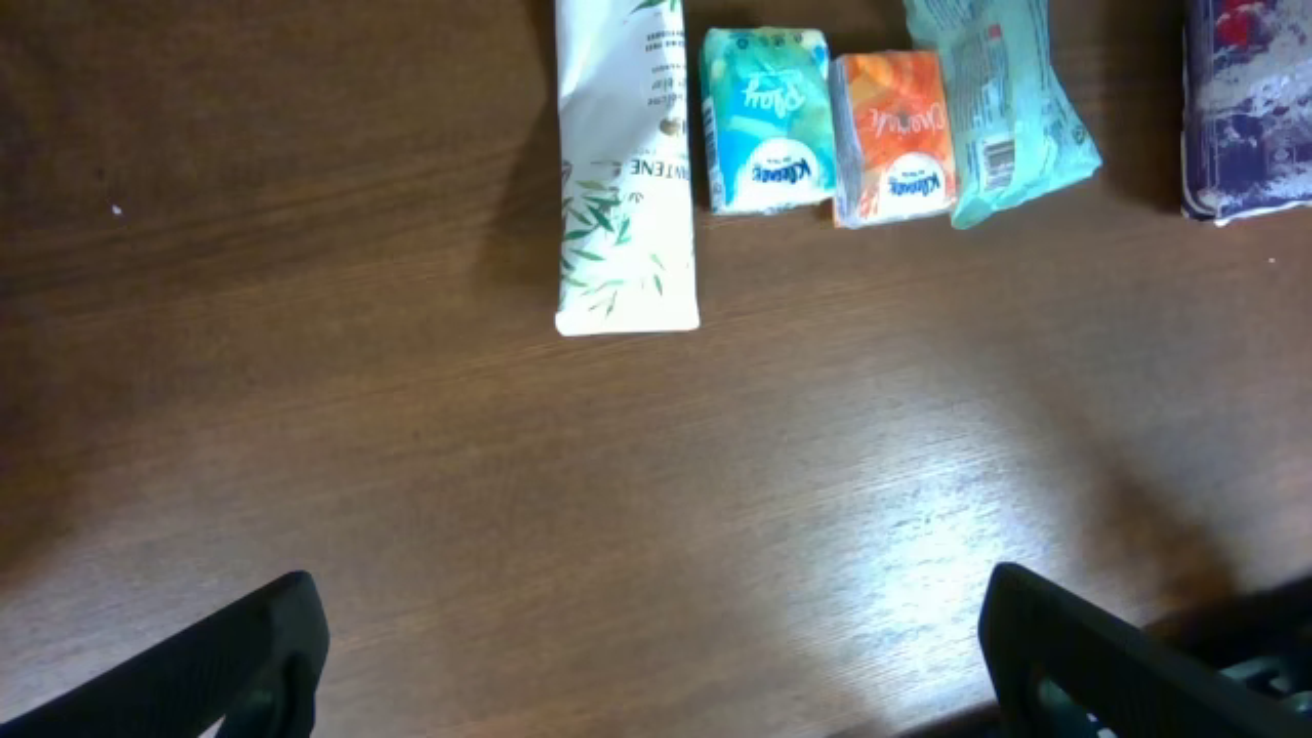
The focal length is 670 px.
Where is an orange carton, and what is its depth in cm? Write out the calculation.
Pixel: (886, 85)
Edges: (891, 52), (896, 220)
Span in pixels = sqrt((896 - 891)^2 + (220 - 52)^2) = 168 px
Actual span ≈ 7.5 cm
Depth = focal length * actual span / span in pixels = 670 * 7.5 / 168 = 29.9 cm
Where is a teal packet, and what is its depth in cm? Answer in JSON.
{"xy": [1021, 142], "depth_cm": 30.0}
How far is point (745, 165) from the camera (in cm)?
28.3
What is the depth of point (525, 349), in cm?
30.1
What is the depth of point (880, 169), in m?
0.296
